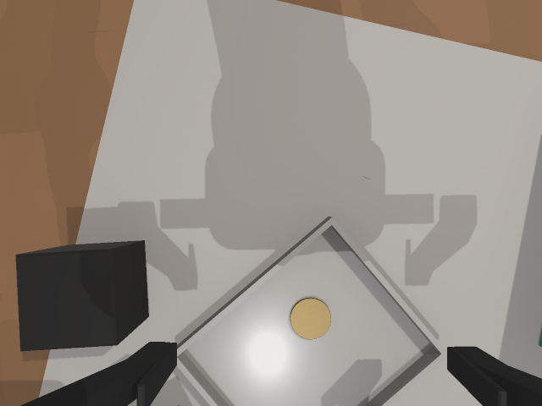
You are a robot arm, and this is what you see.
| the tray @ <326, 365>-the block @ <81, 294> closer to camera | The block |
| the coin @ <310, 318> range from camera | 17.7cm |
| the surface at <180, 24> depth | 18.4cm |
